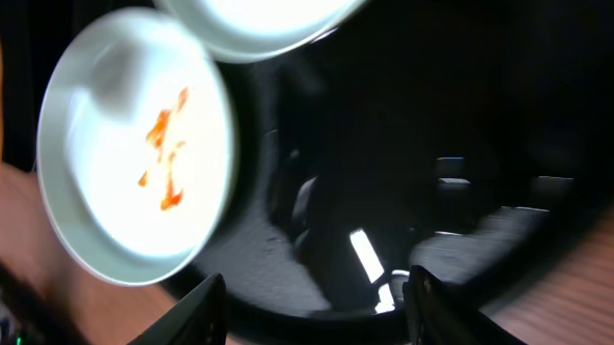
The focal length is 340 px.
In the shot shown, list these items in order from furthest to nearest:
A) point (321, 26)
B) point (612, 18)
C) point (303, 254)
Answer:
point (303, 254), point (321, 26), point (612, 18)

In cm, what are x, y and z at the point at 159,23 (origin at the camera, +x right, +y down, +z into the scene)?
(-9.2, -9.3, 20.8)

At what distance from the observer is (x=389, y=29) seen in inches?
6.19

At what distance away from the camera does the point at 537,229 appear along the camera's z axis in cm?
13.4

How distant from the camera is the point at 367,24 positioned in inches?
6.38

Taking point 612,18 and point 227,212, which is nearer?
point 612,18

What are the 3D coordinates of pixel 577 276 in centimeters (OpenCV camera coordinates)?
(10.6, 4.1, 13.0)

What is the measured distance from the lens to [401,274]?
0.165m

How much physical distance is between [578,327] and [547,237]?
38 millimetres

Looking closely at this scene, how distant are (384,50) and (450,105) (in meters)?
0.041

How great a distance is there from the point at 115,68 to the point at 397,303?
0.798 ft

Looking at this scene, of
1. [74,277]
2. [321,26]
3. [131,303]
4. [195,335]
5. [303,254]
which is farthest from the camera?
[74,277]

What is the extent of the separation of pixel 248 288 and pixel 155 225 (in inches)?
3.27

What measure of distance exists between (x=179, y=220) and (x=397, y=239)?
0.145 meters

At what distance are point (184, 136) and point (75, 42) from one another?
0.370 feet

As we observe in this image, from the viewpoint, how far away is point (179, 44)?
20.7 centimetres

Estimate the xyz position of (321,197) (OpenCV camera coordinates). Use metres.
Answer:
(0.008, 0.014, 0.185)

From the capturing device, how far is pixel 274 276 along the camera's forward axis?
207 mm

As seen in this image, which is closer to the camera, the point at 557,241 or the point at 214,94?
the point at 557,241

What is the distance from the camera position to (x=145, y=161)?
0.242 meters

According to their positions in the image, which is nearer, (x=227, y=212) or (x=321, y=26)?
(x=321, y=26)

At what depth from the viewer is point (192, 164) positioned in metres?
0.220

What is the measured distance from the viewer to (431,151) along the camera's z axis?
152 mm
